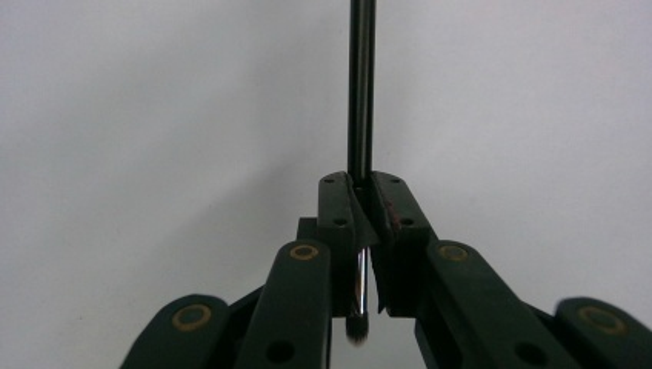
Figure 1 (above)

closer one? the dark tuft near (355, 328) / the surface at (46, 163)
the dark tuft near (355, 328)
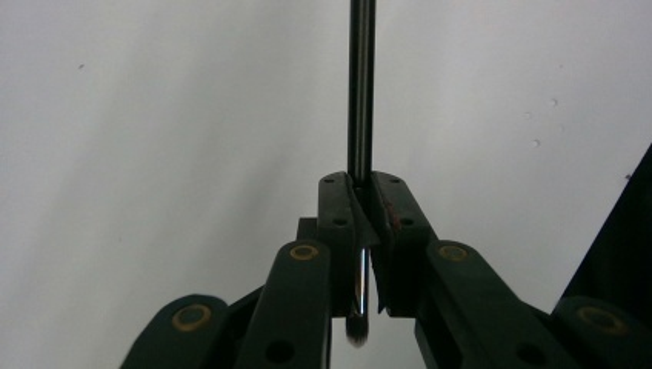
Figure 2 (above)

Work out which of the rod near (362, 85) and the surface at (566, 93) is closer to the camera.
the rod near (362, 85)
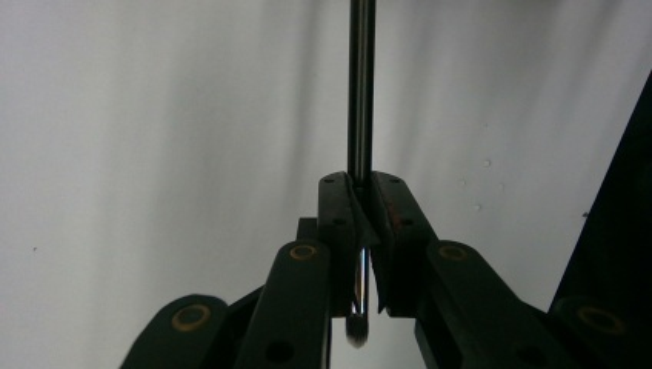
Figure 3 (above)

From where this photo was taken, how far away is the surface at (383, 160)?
roughly 6.4in
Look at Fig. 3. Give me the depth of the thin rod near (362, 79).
roughly 3.7in
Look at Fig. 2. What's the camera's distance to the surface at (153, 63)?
roughly 6.4in
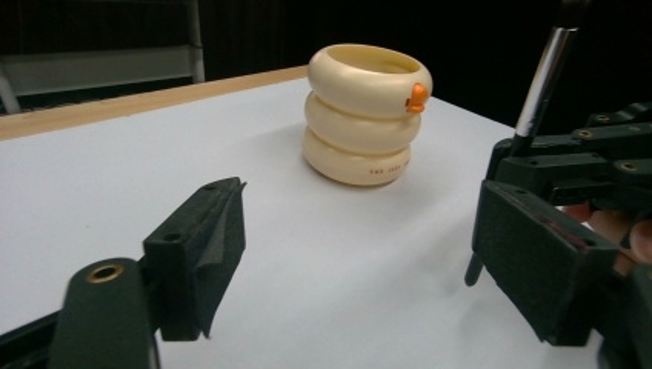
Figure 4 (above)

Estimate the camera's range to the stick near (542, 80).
roughly 4.9in
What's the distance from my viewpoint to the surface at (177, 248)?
roughly 2.5in
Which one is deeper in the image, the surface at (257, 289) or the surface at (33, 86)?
the surface at (33, 86)
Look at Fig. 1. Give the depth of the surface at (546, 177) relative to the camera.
roughly 5.8in
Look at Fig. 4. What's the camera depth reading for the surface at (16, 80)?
roughly 48.2in
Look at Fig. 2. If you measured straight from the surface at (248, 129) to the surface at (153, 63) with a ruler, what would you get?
roughly 2.2in
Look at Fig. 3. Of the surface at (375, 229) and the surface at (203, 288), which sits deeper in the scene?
the surface at (203, 288)
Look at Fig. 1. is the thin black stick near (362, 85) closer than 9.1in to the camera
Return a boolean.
true
